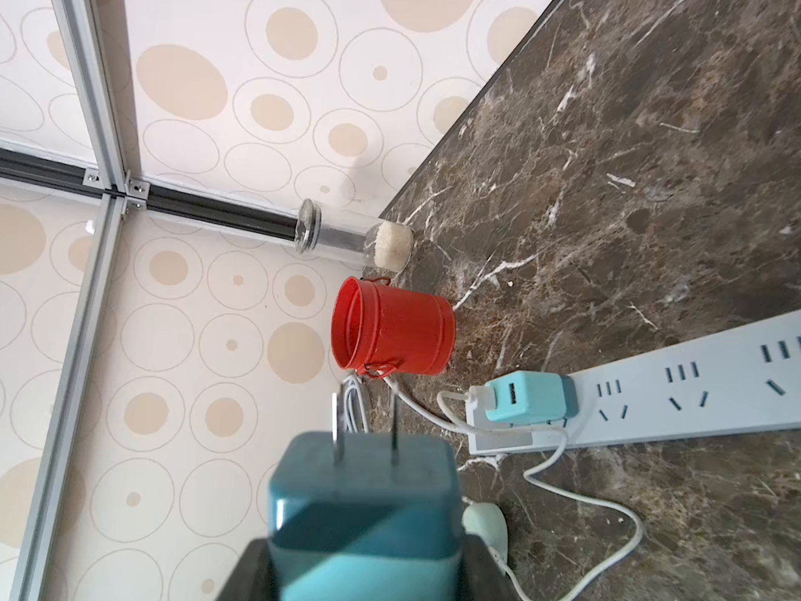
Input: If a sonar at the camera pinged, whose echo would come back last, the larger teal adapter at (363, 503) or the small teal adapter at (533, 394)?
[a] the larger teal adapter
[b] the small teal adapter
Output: [b] the small teal adapter
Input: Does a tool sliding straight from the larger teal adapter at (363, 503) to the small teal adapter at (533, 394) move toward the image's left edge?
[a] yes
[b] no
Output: [b] no
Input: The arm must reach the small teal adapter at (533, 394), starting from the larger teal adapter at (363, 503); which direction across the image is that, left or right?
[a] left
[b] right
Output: [b] right
